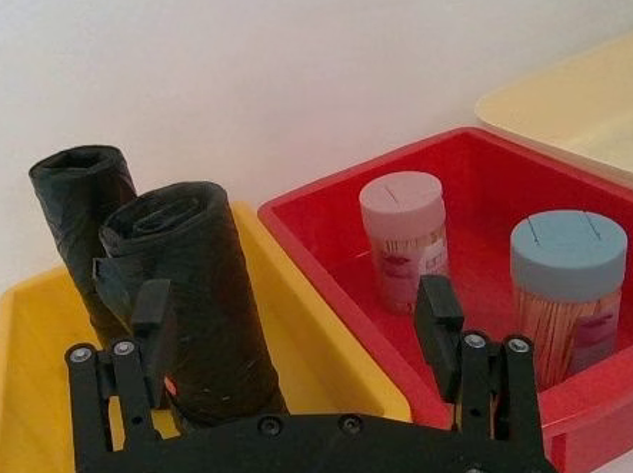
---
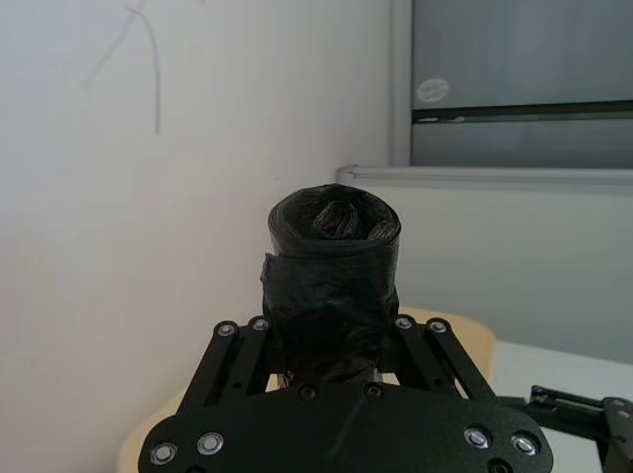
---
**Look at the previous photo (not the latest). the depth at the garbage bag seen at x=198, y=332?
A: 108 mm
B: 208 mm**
B

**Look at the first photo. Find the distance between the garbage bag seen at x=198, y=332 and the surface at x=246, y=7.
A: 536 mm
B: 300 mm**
B

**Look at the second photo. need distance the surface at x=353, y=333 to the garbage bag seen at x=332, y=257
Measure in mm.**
27 mm

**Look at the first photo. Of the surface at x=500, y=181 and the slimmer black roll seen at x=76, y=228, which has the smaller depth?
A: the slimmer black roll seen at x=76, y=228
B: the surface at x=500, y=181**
A

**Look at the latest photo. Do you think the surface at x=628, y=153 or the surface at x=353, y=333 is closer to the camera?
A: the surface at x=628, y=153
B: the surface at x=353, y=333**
B

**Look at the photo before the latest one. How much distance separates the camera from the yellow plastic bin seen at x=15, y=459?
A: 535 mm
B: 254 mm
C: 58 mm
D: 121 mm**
B

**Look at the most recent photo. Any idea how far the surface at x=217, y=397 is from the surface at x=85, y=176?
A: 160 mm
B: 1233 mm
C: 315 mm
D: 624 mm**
C

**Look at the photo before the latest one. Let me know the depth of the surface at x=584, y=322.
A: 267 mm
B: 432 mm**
A

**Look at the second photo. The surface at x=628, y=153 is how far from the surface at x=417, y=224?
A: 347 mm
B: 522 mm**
B

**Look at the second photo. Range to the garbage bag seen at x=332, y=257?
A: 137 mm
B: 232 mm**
A

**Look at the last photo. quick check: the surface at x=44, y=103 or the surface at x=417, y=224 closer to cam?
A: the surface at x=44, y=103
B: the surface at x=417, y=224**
A

